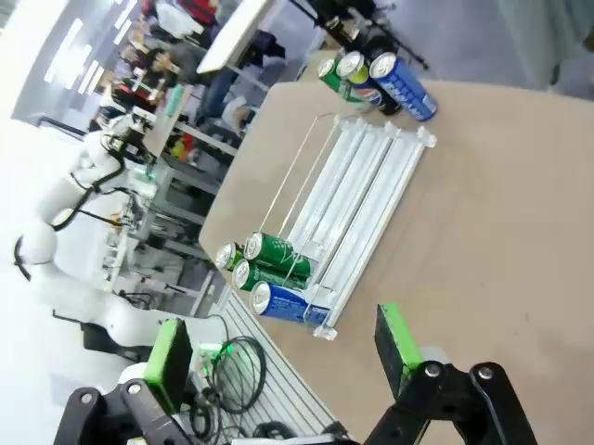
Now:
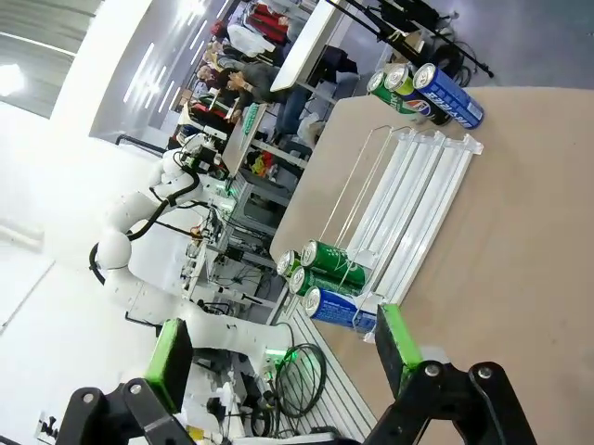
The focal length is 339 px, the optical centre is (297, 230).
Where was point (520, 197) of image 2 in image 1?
[477, 192]
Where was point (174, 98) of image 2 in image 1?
[96, 79]
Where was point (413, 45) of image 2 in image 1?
[349, 33]
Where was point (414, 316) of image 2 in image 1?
[366, 309]
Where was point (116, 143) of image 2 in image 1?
[37, 125]
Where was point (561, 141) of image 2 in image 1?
[520, 140]
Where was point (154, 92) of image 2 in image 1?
[78, 72]
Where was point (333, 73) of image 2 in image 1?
[260, 57]
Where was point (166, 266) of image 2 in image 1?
[88, 257]
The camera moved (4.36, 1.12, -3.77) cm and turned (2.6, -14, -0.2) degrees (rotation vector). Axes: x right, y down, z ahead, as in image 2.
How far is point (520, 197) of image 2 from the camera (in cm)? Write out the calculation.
Same point in image 1: (477, 192)
Lens distortion: too large to triangulate
Depth ≈ 39.5 cm
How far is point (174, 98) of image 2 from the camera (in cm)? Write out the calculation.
Same point in image 1: (96, 79)
Lens distortion: too large to triangulate
Depth ≈ 472.8 cm
